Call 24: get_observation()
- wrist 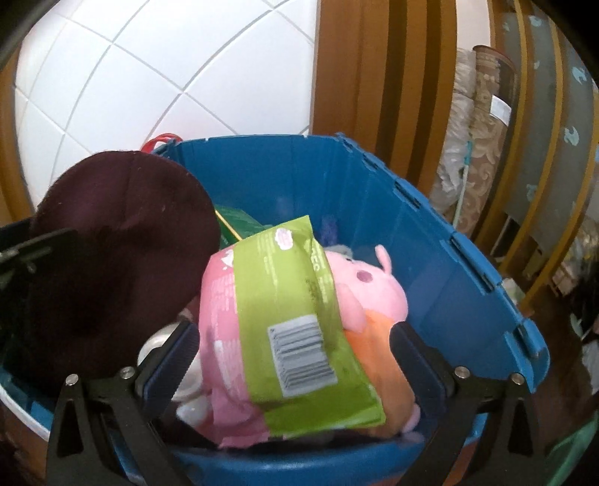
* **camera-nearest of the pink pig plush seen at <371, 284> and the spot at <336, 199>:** pink pig plush seen at <371, 284>
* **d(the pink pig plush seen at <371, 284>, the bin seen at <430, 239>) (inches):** 2.9
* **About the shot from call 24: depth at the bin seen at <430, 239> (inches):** 7.6
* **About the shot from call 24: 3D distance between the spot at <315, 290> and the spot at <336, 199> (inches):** 14.6
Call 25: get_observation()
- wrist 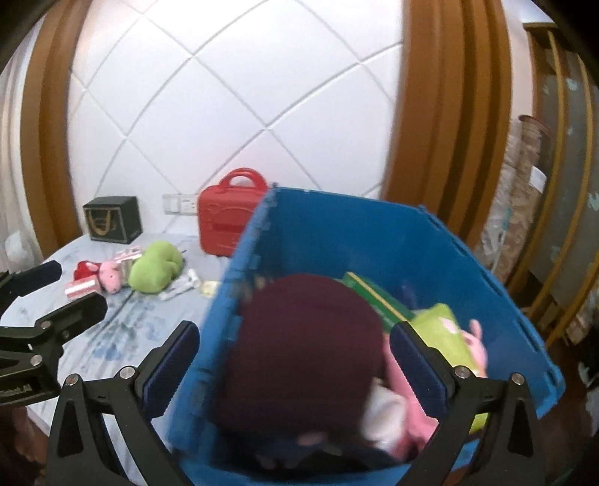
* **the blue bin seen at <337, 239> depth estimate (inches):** 23.7
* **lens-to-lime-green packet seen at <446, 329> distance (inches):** 7.8
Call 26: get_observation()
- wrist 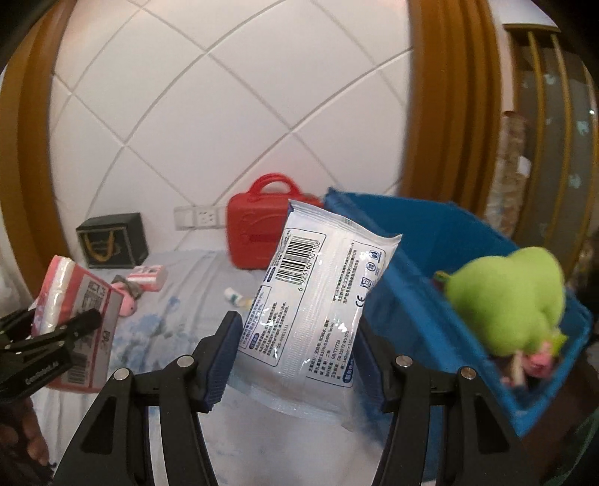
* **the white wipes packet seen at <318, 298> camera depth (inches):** 4.2
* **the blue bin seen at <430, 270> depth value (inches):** 25.3
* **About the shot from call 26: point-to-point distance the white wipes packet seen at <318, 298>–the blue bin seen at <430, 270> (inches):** 26.9
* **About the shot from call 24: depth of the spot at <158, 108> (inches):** 22.3
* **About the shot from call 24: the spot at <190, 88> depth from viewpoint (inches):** 21.7
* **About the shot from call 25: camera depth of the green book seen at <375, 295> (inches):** 11.8
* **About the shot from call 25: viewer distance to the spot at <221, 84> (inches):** 23.6
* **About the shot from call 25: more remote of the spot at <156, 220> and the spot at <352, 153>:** spot at <156, 220>
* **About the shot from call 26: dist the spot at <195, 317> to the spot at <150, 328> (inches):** 4.9
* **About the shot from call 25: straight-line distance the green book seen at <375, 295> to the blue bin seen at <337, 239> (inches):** 12.4
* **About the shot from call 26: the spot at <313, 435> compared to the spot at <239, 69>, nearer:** spot at <313, 435>
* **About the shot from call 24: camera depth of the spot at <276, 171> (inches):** 20.6
